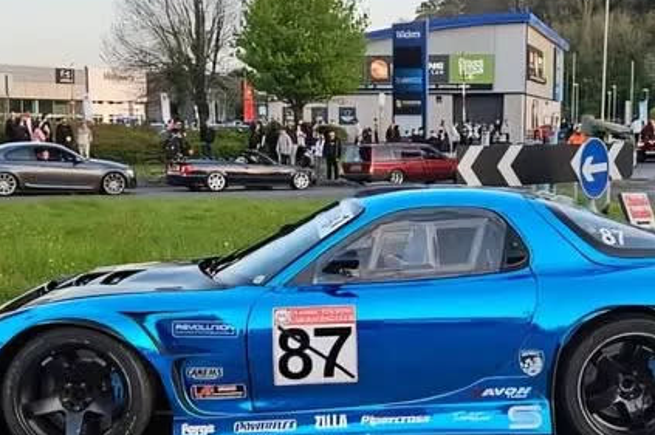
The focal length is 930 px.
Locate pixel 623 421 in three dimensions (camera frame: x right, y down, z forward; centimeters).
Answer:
(149, 103, 468)

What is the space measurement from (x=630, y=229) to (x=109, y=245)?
27.5 ft

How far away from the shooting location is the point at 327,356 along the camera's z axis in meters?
4.52

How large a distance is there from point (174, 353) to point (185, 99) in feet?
163

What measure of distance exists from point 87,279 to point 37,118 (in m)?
30.5

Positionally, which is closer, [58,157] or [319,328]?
[319,328]

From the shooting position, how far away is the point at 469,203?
16.2ft

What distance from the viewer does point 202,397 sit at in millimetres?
4527

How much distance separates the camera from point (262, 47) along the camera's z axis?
43319 millimetres

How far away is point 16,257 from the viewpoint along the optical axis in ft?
36.0

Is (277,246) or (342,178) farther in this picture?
(342,178)

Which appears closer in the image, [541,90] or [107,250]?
[107,250]

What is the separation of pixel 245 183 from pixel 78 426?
2163 cm

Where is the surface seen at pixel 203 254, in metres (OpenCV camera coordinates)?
(-1.50, 0.45, 11.30)

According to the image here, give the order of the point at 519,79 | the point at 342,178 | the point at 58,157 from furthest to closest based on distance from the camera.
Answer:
the point at 519,79 → the point at 342,178 → the point at 58,157

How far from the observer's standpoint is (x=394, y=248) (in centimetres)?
479

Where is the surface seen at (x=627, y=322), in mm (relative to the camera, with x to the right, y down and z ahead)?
(1494, 523, 4615)

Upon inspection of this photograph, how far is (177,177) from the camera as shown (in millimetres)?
25637

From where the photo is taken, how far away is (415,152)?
28.8 m

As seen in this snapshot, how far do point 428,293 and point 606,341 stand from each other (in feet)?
2.99

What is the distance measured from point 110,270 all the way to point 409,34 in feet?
142

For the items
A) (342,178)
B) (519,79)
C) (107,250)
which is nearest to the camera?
(107,250)

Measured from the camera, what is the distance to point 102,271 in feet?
18.3
